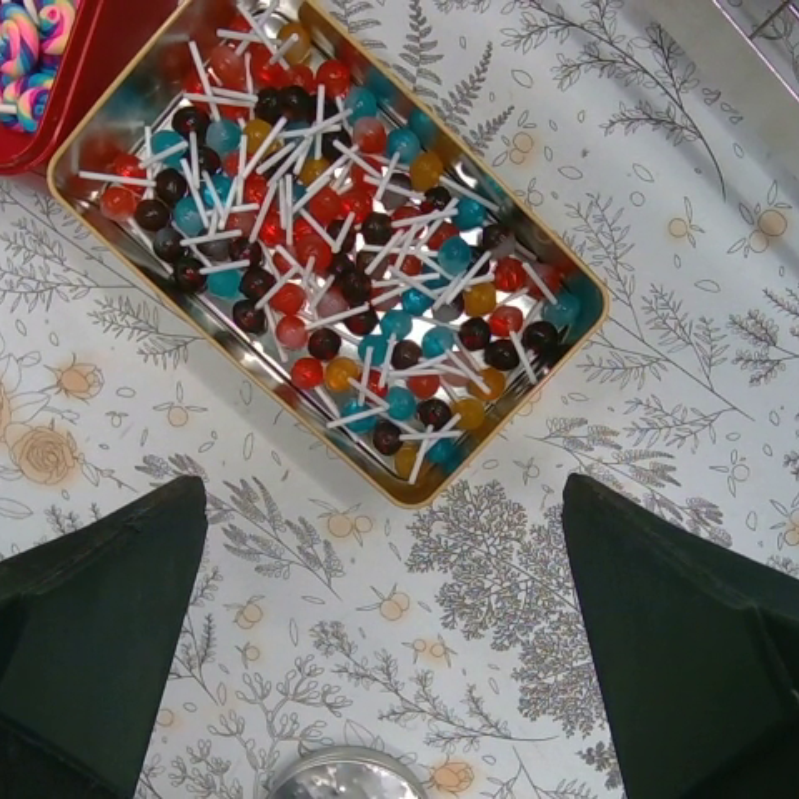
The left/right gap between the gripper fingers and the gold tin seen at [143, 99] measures 10 centimetres left.
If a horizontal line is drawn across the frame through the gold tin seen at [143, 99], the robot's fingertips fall below it.
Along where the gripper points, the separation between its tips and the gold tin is 17 centimetres.
